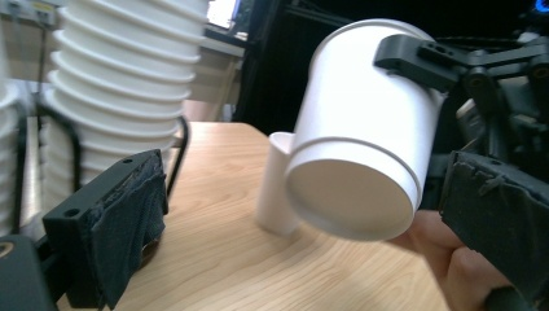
Along the camera's viewing axis, the spot at pixel [21, 187] is 15.7 cm out.
The spot at pixel [220, 70] sits deeper in the scene than the spot at pixel [124, 205], by 187.4 cm.
The additional distance from the camera to the spot at pixel [219, 283], beyond the spot at pixel [108, 283], is 19.6 cm.
As for the spot at pixel [161, 36] and the spot at pixel [42, 56], the farther away is the spot at pixel [42, 56].
In the real scene, the spot at pixel [219, 283] and the spot at pixel [21, 187] are separated by 17.0 cm, point to point.
